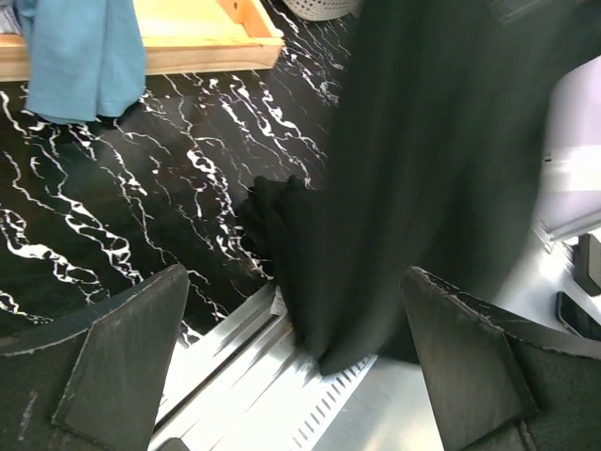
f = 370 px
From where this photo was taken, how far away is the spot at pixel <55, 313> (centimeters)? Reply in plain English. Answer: The camera sees the spot at pixel <55, 313> at a depth of 34.9cm.
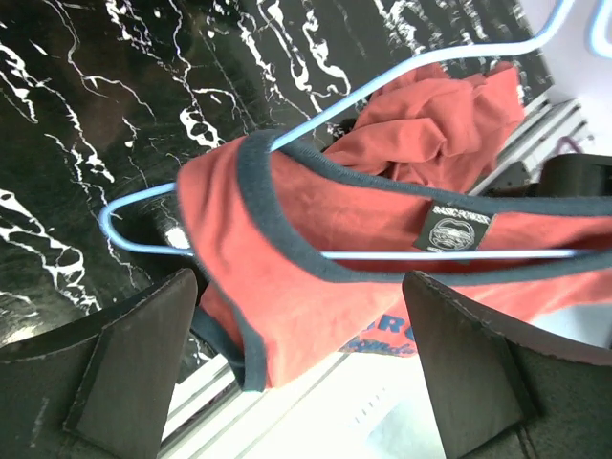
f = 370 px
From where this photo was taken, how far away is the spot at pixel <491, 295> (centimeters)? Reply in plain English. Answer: The camera sees the spot at pixel <491, 295> at a depth of 25.6cm.
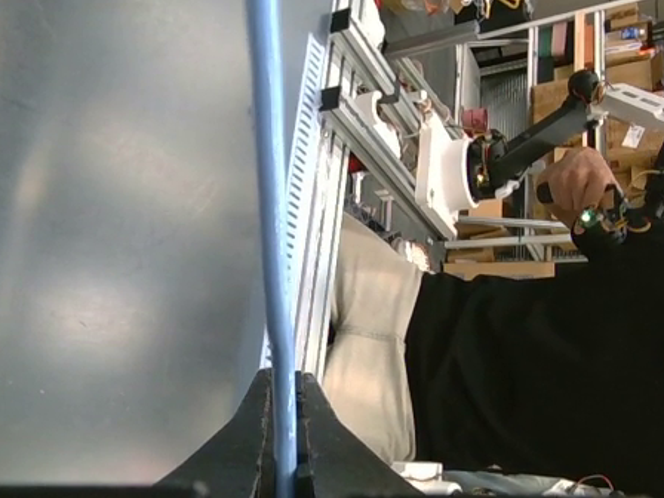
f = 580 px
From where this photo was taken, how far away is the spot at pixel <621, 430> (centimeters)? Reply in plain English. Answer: The camera sees the spot at pixel <621, 430> at a depth of 86.7cm.
